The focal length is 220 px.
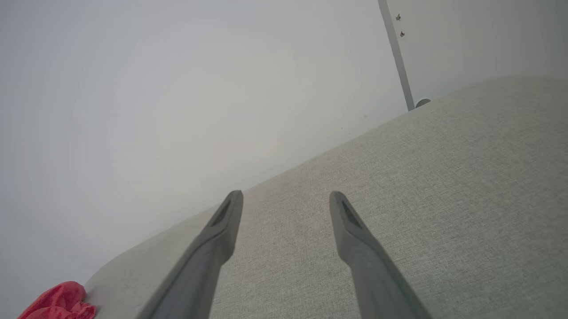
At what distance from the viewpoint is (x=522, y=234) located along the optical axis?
159 millimetres

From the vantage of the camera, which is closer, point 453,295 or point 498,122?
point 453,295

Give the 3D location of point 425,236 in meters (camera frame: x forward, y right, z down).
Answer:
(0.192, 0.126, 0.070)

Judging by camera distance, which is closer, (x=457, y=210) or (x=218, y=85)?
(x=457, y=210)

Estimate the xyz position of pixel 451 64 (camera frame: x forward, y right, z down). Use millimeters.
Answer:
(517, 406, -227)

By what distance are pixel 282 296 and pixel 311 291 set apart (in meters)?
0.032

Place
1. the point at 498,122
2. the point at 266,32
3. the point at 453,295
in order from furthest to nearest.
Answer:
the point at 266,32
the point at 498,122
the point at 453,295

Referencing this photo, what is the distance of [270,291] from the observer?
224 mm

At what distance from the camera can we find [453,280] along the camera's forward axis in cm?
15.9

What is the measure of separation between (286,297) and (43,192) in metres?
0.799

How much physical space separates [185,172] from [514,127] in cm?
63.9

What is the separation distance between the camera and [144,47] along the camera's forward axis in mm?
451

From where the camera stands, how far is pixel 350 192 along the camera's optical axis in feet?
0.906

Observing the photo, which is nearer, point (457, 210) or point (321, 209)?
point (457, 210)

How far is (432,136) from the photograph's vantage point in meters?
0.293

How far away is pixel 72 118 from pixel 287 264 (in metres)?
0.617

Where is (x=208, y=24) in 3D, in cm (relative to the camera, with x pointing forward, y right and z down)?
(43.9, -15.1, -27.3)

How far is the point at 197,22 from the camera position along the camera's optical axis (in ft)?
1.430

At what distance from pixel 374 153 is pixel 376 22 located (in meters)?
0.311

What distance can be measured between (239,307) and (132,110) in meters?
0.499

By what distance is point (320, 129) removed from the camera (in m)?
0.551

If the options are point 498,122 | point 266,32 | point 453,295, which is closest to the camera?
point 453,295

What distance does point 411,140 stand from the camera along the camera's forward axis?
308 millimetres
